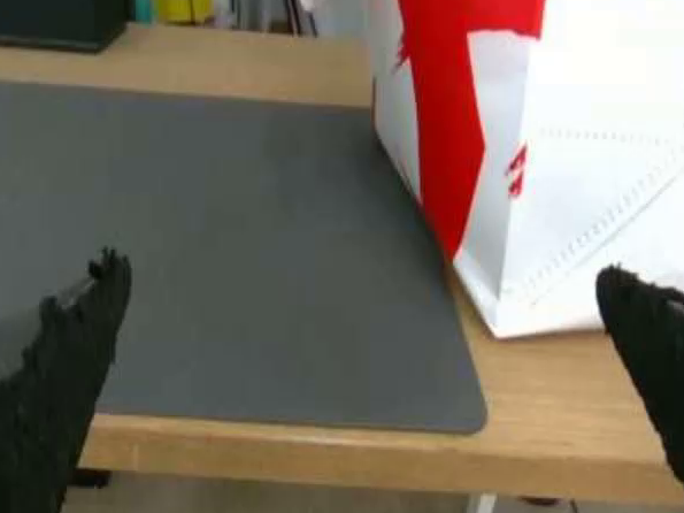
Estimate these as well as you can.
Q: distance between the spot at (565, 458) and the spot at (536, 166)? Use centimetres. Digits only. 11
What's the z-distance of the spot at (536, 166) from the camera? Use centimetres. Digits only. 30
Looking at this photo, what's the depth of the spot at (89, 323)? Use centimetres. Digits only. 10
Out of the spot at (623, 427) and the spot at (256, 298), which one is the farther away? spot at (256, 298)
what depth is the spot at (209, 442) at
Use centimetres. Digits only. 27
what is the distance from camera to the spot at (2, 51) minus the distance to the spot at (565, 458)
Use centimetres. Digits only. 40
